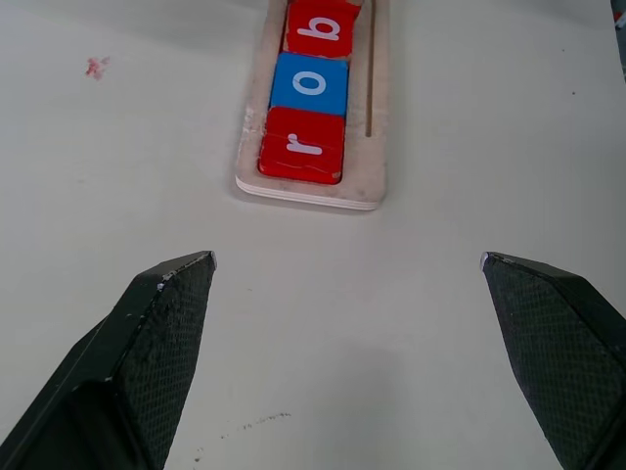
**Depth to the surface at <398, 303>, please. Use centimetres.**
14.0 cm

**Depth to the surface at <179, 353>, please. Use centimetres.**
7.7 cm

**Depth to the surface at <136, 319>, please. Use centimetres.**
6.4 cm

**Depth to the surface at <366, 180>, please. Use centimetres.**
15.0 cm

